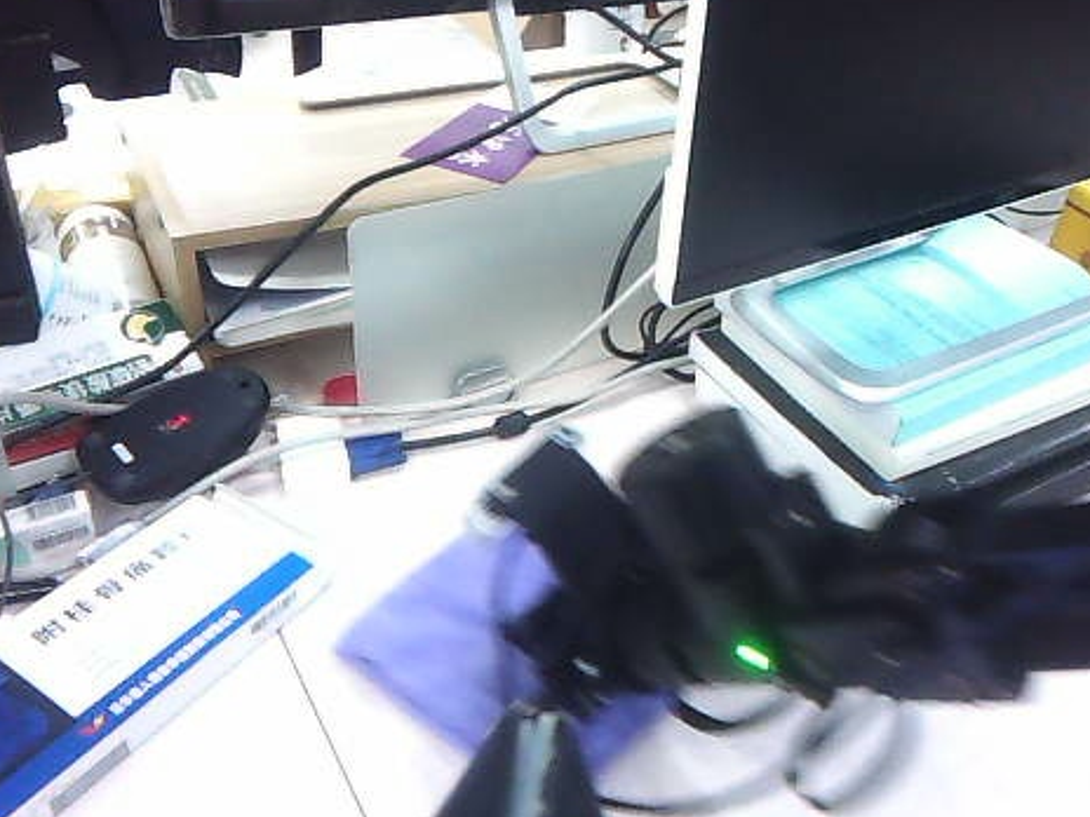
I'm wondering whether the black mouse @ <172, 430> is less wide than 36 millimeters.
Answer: No
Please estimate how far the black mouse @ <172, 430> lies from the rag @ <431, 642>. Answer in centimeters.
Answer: 21.1 centimeters
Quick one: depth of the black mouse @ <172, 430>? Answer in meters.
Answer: 0.645 meters
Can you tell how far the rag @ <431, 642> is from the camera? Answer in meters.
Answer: 0.577 meters
